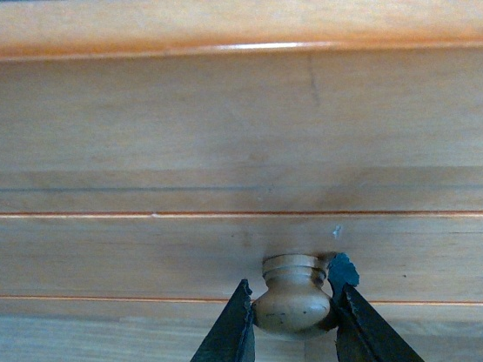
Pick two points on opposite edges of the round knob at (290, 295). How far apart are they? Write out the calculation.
True span: about 2.1 cm
Endpoints: (284, 255), (297, 339)
Span in pixels = sqrt((297 - 284)^2 + (339 - 255)^2) = 85 px
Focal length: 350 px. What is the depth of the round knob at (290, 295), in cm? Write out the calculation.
Depth = focal length * true span / span in pixels = 350 * 2.1 / 85 = 8.6 cm
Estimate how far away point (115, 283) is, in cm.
11.9
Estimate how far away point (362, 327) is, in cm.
7.6
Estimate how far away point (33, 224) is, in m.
0.08
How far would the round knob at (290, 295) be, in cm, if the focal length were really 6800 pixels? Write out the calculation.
Depth = focal length * true span / span in pixels = 6800 * 2.1 / 85 = 168.0 cm
